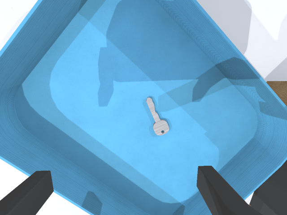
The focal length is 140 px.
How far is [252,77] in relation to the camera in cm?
13.6

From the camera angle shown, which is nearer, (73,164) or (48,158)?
(48,158)

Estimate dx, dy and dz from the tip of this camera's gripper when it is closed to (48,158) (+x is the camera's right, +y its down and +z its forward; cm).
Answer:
(-9.5, 0.9, 6.1)

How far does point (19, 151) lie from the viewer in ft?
0.454

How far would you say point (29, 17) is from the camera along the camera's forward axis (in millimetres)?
105

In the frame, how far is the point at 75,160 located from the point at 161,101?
13.3cm

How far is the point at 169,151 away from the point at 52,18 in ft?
0.624

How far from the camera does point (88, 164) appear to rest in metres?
0.179

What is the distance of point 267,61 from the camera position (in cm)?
17.5

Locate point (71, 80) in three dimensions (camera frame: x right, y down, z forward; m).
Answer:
(-0.082, -0.030, 0.158)

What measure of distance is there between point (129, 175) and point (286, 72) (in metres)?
0.246

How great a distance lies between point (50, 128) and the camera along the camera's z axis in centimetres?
16.7

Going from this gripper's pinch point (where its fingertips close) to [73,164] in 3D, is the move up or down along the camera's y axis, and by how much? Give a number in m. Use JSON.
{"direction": "down", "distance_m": 0.024}

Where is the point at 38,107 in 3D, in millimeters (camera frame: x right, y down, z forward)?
(-122, 0, 161)

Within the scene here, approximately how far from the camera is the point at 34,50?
134 mm

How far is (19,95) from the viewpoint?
157 millimetres

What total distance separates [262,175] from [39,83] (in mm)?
270

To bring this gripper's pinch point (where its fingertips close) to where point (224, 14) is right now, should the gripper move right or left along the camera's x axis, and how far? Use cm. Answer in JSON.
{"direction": "right", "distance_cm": 10.6}

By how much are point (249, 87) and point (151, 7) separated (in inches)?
5.40

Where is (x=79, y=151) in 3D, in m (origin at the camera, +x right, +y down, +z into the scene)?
(-0.081, 0.056, 0.175)

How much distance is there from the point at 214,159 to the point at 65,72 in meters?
0.220

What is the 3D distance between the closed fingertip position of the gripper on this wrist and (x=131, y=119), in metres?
0.085

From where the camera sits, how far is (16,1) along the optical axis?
5.61 inches
